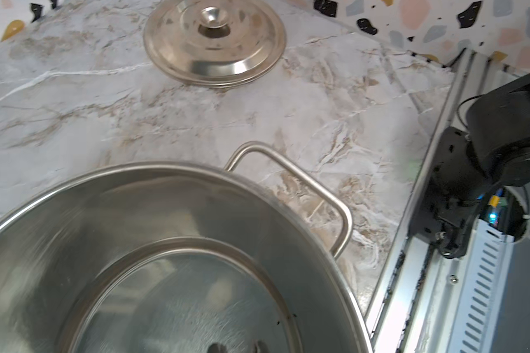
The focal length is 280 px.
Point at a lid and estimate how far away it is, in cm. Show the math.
Position in the image: (215, 35)
Opposite edges: (144, 38), (285, 38)
Size in the image = 285 − 144 = 141 px
Physical size ≈ 25.9 cm
Distance from the camera = focal length × physical size ÷ size in the image = 280 × 25.9 ÷ 141 = 51.4 cm
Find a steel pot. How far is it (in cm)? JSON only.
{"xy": [155, 259], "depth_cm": 33.6}
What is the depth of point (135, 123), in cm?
42.3
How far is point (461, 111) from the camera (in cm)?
46.8
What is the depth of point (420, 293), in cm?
34.3
